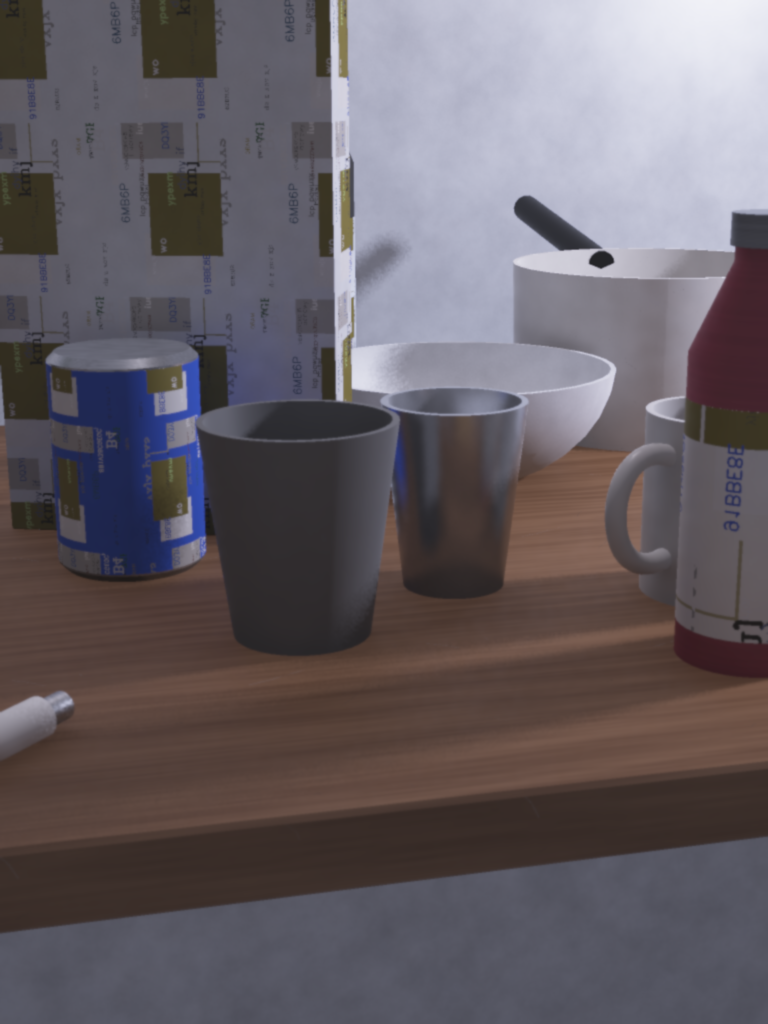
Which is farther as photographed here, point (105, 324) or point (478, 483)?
point (105, 324)

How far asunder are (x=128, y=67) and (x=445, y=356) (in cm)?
34.1

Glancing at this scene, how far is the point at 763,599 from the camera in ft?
1.976

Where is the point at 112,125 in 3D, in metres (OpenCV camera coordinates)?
(-0.138, -0.196, 0.762)

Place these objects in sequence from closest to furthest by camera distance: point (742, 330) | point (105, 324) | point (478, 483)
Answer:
point (742, 330) < point (478, 483) < point (105, 324)

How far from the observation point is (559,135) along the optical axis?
139.9cm

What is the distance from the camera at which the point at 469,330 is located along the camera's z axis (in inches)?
56.21

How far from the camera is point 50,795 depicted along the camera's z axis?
51.2 cm

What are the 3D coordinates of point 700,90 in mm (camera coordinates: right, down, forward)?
(299, -398, 1420)

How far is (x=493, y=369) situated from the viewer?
1.020m

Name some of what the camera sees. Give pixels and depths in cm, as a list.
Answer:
- can [126,458]: 71.7 cm

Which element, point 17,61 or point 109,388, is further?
point 17,61

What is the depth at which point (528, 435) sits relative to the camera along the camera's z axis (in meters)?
0.862

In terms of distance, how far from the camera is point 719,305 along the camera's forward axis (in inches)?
23.40

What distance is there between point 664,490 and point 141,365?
9.87 inches

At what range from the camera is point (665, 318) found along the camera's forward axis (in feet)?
3.182

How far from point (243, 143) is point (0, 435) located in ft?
1.267
